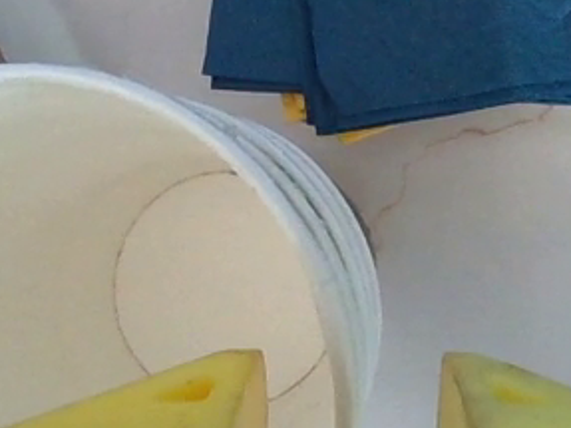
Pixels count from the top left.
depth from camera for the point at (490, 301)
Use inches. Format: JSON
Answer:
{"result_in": 10.4}
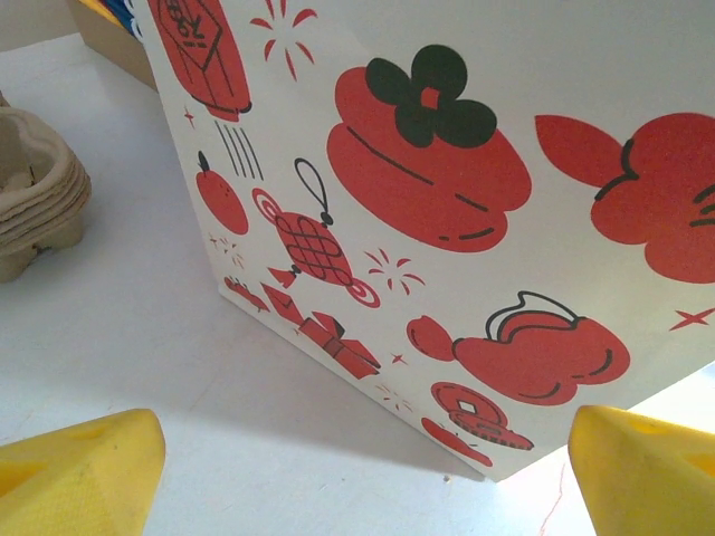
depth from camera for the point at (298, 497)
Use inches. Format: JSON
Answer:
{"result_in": 9.0}
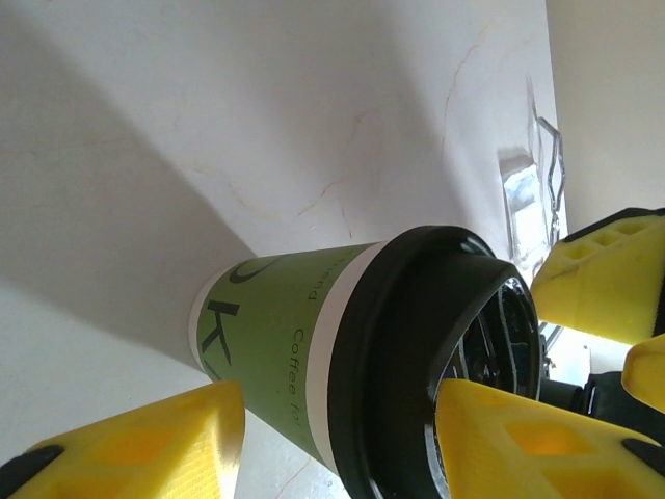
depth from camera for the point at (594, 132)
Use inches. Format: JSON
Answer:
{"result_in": 22.4}
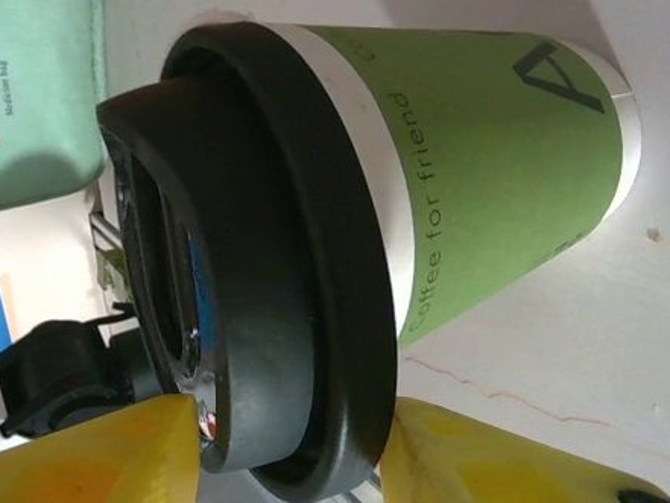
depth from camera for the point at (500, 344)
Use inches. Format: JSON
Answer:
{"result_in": 9.0}
